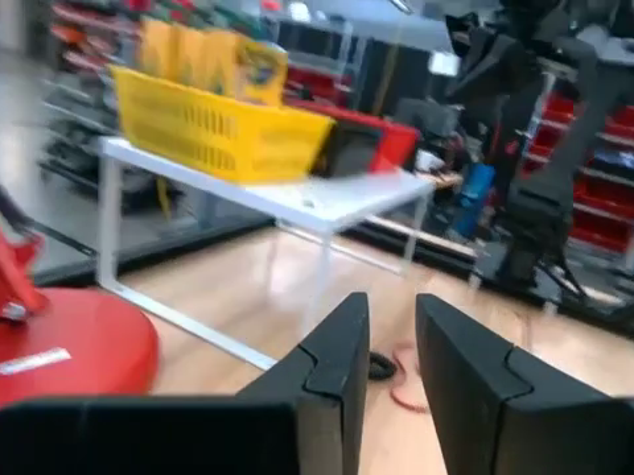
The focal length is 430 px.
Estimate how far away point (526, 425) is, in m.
0.05
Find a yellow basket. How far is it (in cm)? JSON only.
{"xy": [247, 143], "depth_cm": 30.3}
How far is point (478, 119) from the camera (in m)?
3.76
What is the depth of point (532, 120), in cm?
367.8
